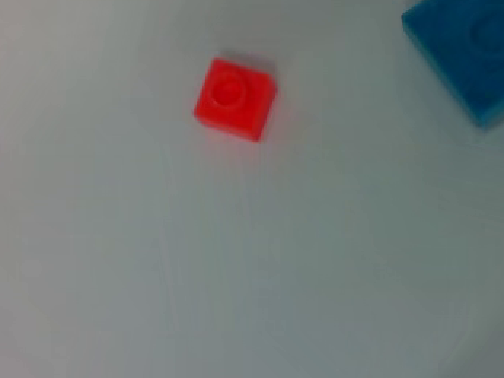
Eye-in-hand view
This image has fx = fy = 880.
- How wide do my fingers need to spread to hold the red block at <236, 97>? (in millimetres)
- My estimate is 17 mm.
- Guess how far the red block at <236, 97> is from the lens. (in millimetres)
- Roughly 220 mm from the viewpoint.
